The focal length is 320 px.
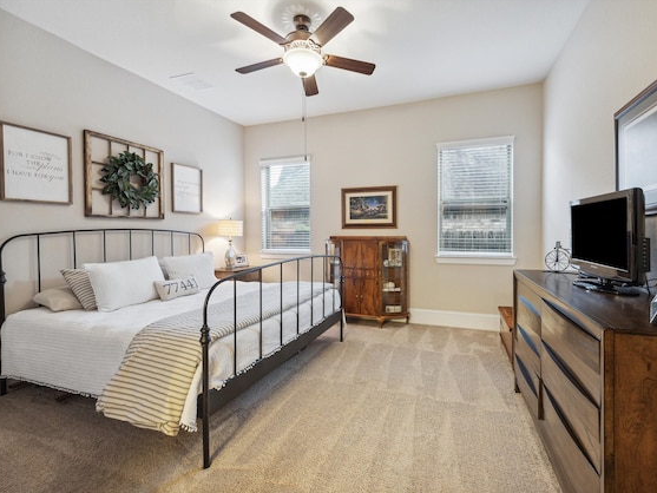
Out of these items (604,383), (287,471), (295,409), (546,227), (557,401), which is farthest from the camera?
(546,227)

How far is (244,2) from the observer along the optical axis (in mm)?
2352

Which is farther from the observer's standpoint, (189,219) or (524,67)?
(189,219)

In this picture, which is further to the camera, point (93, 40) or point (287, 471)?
point (93, 40)

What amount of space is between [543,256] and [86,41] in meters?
4.98

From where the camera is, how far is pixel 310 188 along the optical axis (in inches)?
187

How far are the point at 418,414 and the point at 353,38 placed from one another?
2993 millimetres

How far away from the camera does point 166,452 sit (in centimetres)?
184

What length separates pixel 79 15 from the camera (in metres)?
2.58

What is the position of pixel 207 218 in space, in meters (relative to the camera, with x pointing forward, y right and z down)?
(4.48, -1.64, -0.38)

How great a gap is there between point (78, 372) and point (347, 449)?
1.72 metres

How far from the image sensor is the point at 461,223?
395 centimetres

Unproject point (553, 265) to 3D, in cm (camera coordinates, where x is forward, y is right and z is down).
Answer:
(260, 191, 16)

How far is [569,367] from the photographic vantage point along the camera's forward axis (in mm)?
1226

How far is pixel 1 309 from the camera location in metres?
2.55

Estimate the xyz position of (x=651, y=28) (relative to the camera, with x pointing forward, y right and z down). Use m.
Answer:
(1.51, 1.62, -1.09)

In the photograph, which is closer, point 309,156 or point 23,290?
point 23,290

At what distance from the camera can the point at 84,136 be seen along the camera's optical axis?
306cm

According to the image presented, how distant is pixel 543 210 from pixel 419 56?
2.17 m

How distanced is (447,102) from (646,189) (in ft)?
9.32

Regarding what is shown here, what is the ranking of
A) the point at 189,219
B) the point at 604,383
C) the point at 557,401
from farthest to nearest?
1. the point at 189,219
2. the point at 557,401
3. the point at 604,383

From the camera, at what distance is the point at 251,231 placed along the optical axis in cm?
518

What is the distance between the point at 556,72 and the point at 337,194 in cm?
278
